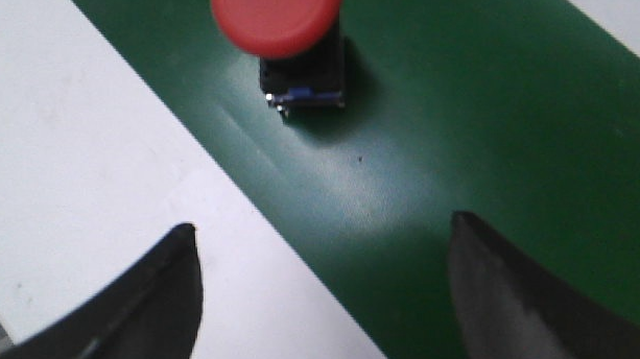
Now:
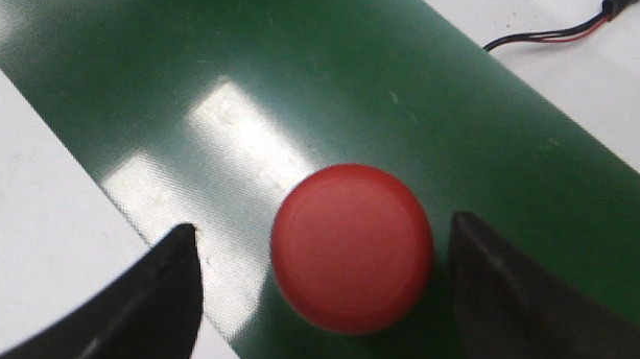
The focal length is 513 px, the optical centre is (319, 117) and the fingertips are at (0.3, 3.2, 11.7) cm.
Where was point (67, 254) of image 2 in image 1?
[117, 167]
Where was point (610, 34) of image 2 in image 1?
out of view
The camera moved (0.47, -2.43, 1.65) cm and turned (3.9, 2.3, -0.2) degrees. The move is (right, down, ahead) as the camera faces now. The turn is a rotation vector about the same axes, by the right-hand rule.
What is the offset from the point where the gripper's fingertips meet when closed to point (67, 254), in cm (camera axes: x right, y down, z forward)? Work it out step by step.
In image 1: (117, 167)
Lens distortion: small
With the camera's turn undone = (117, 167) rotated by (-3.9, -2.3, 0.2) degrees = (91, 203)
Parallax in y = 203 - 254 = -51 px
Pixels from centre = 203 - 117 = 86 px
Depth = (focal length * move down - pixels from centre * move ahead) / parallax = (513 * (-2.43) - 86 * 1.65) / (-51) = (-1246.59 - 141.9) / (-51) = -1388.49 / (-51) = 27.2 cm
Right of the camera = (x - centre x) * depth / focal length = (67 - 319) * 27.2 / 513 = -13.4 cm
Down from the camera = (y - centre y) * depth / focal length = (254 - 117) * 27.2 / 513 = 7.3 cm
From the fingertips = (right, down, depth) - fingertips = (-13.4, 7.3, 27.2) - (0.3, 3.2, 11.7) = (-13.7, 4.1, 15.5) cm
Would the fingertips close on that exact spot? no
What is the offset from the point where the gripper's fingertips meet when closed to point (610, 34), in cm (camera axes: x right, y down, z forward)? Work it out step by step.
In image 1: out of view, so can't triangulate
Estimated depth: about 27.8 cm
Right of the camera: about 15.6 cm
Down from the camera: about -4.4 cm
From the fingertips = (right, down, depth) - fingertips = (15.6, -4.4, 27.8) - (0.3, 3.2, 11.7) = (15.3, -7.6, 16.1) cm
Would the fingertips close on that exact spot? no
